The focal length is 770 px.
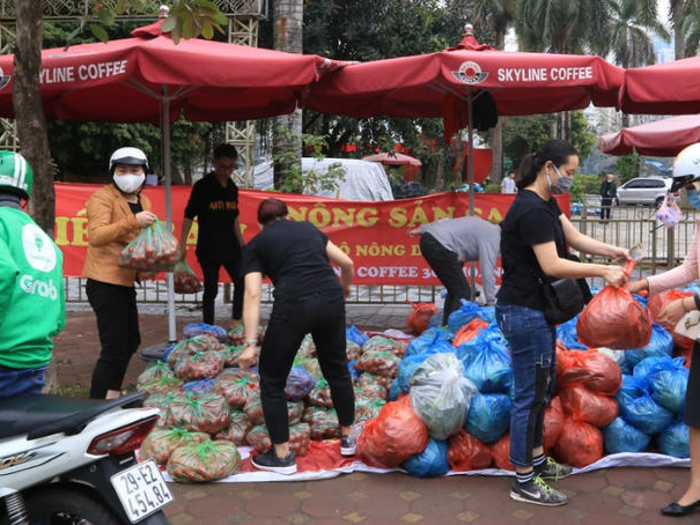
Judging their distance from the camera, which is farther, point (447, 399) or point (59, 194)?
point (59, 194)

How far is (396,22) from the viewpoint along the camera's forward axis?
18675 millimetres

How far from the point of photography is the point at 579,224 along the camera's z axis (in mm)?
10350

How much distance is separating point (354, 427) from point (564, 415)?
4.28 feet

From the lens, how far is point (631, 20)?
5080cm

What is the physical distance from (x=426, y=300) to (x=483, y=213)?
1998 mm

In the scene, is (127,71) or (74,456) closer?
(74,456)

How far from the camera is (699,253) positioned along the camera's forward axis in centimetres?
380

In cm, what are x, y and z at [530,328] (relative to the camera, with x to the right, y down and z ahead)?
(93, 34, 392)

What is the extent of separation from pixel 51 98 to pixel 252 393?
447 centimetres

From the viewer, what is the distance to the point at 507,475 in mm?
4501

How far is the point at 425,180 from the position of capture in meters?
42.4

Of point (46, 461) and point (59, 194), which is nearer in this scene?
point (46, 461)

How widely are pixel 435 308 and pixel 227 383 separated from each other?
3.14 meters

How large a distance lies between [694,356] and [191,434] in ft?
9.55

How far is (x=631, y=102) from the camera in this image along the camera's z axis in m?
6.84

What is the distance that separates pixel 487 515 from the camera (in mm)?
4000

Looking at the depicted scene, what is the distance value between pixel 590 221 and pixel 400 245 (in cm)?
295

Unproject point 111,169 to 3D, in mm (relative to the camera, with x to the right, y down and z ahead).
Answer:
(-1629, -637, 5335)

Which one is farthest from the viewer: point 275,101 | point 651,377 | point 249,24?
point 249,24

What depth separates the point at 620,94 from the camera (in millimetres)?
6659

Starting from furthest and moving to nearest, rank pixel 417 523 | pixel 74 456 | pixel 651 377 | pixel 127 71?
pixel 127 71
pixel 651 377
pixel 417 523
pixel 74 456

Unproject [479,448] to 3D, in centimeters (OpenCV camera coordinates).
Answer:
(77, 110, 455)
